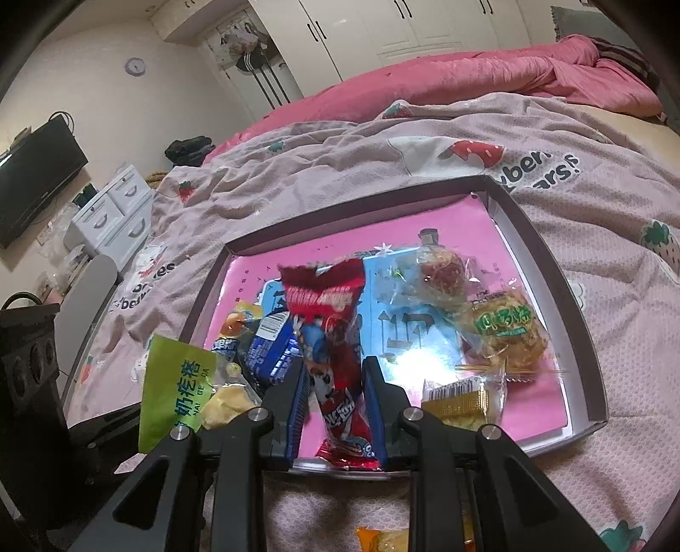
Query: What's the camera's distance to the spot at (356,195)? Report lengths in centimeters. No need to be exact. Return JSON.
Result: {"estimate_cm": 31}
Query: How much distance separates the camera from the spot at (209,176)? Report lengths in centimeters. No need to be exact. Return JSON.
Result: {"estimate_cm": 52}
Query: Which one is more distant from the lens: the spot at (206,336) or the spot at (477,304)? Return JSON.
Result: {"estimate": "spot at (206,336)"}
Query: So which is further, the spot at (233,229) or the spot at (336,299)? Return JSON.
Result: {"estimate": "spot at (233,229)"}
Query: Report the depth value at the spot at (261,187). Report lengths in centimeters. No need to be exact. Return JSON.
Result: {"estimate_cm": 41}
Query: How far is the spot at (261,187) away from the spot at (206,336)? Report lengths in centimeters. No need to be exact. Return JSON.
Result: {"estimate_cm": 29}
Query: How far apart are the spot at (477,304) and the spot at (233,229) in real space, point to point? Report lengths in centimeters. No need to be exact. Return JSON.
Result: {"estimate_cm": 35}
